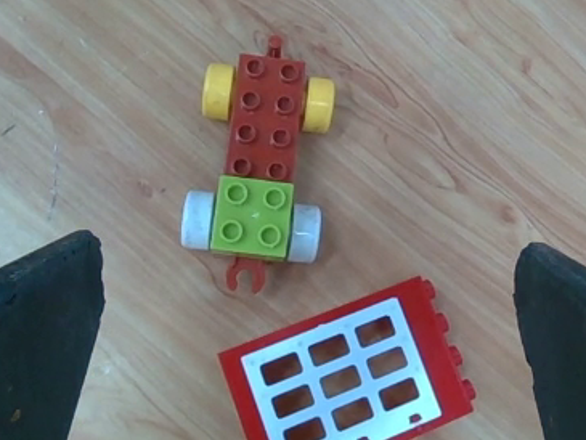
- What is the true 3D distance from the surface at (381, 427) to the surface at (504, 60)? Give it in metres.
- Roughly 0.203 m.
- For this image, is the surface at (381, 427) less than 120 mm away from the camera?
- nope
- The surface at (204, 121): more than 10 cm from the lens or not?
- yep
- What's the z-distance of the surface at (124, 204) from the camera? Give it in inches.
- Looks like 13.2 in.
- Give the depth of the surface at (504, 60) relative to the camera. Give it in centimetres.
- About 36.4 cm from the camera.
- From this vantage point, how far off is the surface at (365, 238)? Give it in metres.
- Roughly 0.343 m from the viewpoint.
